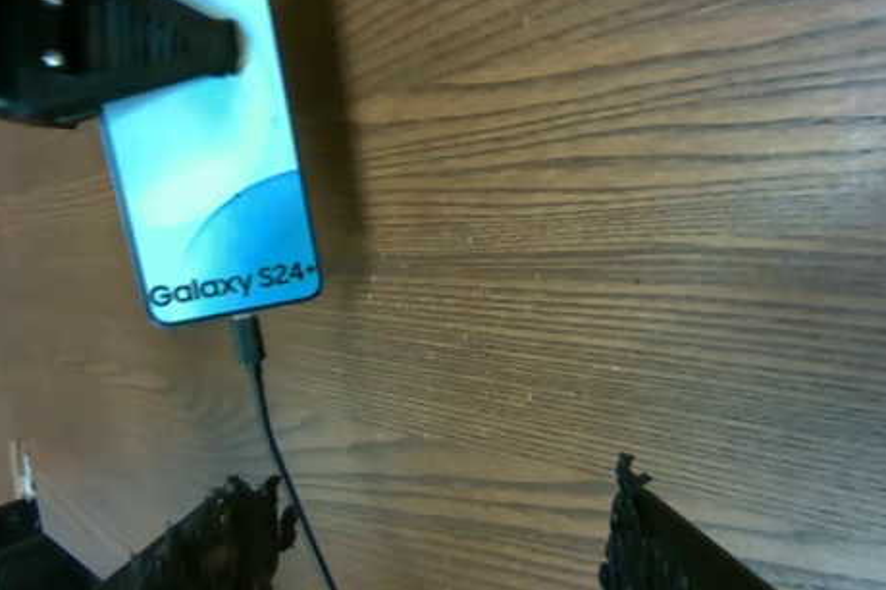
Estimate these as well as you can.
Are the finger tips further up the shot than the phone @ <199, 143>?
No.
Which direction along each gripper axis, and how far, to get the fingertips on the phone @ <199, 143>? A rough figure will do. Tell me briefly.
Roughly 10 cm to the left, 2 cm up and 19 cm forward.
